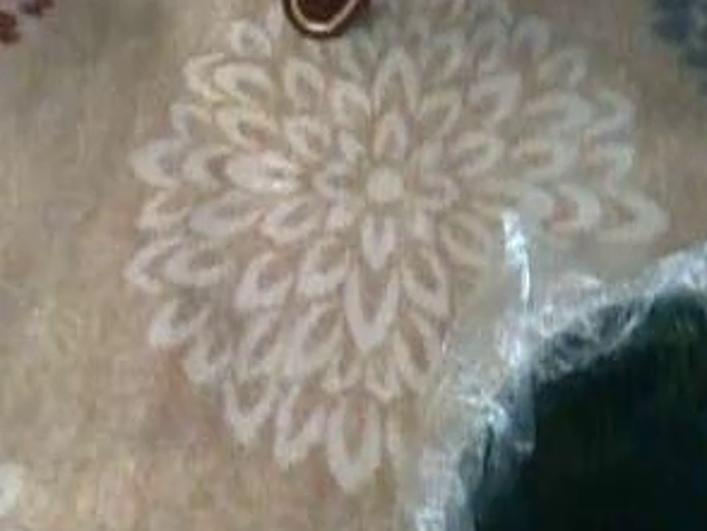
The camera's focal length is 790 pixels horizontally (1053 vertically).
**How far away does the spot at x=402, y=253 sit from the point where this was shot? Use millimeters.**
680 mm.

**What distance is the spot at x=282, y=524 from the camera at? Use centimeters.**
55.3 cm.

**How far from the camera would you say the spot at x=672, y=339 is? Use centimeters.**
36.2 cm.

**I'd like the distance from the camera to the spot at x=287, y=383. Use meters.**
0.612 m.

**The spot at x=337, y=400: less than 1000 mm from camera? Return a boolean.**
True

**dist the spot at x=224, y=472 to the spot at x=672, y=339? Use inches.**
12.9 in.

